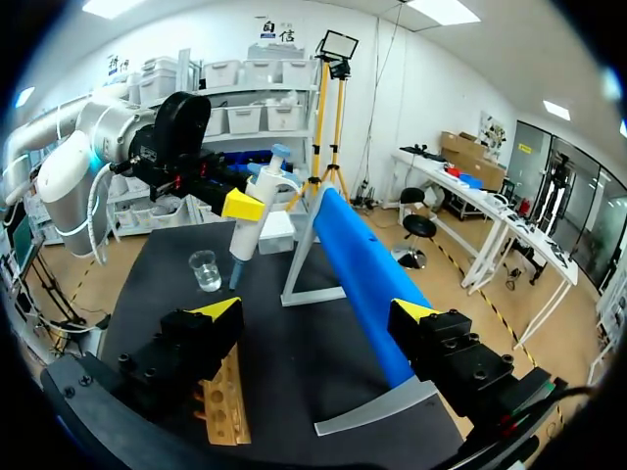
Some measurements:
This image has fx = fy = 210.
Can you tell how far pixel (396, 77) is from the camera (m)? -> Somewhere near 1.99 metres.
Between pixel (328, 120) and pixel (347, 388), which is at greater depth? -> The farther one is pixel (328, 120).
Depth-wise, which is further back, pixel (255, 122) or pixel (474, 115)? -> Pixel (474, 115) is more distant.
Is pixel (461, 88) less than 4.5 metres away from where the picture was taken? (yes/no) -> yes
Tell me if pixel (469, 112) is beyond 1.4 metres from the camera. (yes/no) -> yes
